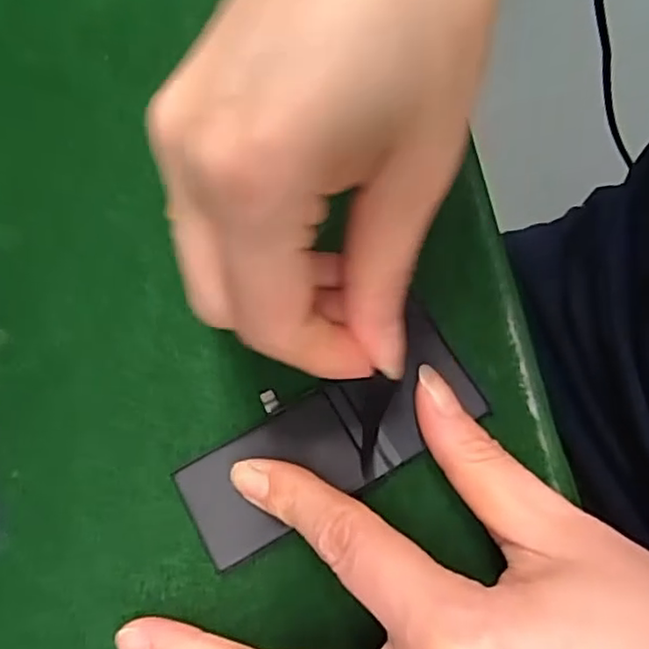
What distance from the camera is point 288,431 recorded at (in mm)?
200

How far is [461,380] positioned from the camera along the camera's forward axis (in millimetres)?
205

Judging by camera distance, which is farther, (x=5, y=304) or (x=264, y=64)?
(x=5, y=304)

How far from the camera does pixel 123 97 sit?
261mm

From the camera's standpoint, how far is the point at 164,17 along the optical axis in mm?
272

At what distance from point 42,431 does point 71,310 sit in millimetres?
43

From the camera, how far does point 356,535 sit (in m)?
0.166

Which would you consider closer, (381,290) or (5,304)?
(381,290)

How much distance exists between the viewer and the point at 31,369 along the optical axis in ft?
0.709

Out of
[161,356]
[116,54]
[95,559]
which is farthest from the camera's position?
[116,54]

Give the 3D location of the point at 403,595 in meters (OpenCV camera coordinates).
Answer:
(0.018, 0.063, 0.150)

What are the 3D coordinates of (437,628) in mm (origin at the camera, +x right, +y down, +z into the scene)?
(25, 66, 142)

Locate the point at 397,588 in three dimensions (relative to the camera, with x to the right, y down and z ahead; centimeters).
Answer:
(1.7, 6.2, 15.2)

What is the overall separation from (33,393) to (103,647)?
0.081 meters

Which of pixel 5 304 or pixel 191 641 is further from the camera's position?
pixel 5 304

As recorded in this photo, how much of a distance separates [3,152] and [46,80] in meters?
0.037

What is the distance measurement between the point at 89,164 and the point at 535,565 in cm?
20.9

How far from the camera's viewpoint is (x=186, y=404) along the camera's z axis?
210 millimetres

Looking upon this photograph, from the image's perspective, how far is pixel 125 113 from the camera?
0.258 meters

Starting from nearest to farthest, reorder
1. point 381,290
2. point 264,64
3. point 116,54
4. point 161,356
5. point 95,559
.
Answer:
point 264,64 → point 381,290 → point 95,559 → point 161,356 → point 116,54

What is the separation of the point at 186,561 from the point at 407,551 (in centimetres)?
6.9

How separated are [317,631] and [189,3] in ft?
0.807

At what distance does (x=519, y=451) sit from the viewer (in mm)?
200
